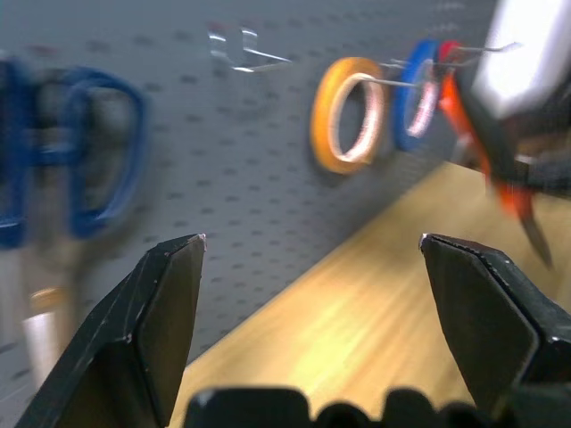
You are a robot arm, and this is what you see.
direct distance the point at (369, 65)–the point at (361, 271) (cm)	23.0
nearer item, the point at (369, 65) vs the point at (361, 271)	point at (369, 65)
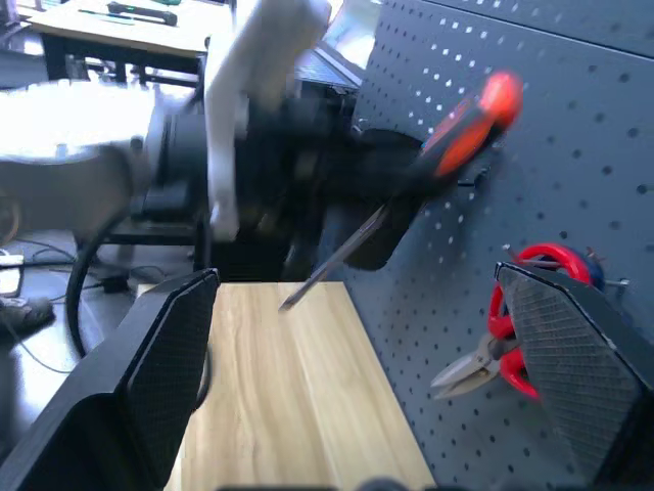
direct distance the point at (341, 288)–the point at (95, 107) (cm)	47.0
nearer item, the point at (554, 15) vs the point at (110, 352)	point at (110, 352)
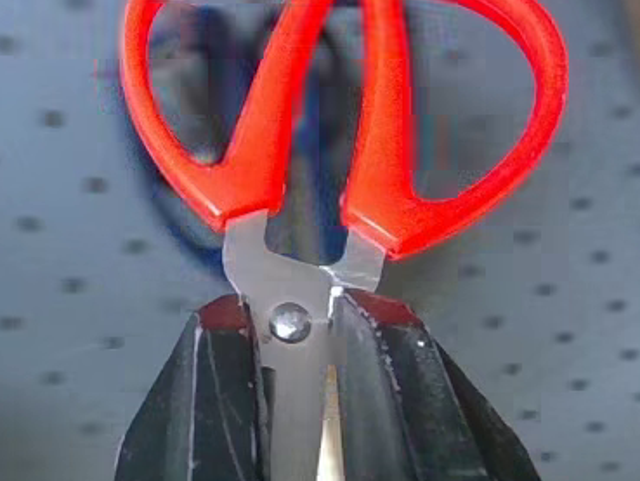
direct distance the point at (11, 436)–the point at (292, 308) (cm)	17.5
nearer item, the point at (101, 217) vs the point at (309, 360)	point at (309, 360)
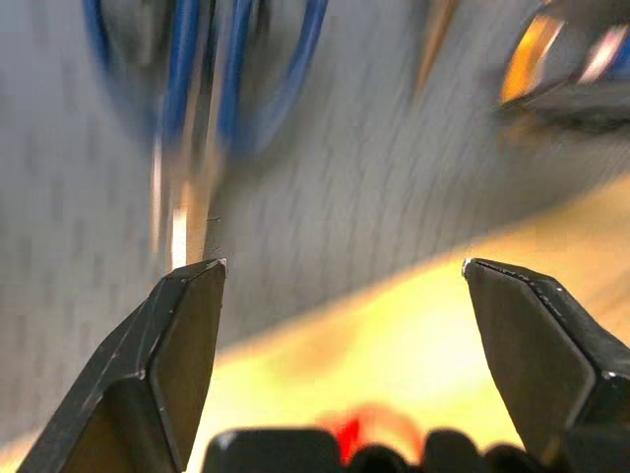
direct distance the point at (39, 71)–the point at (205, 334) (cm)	13.6
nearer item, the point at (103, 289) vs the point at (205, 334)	point at (205, 334)
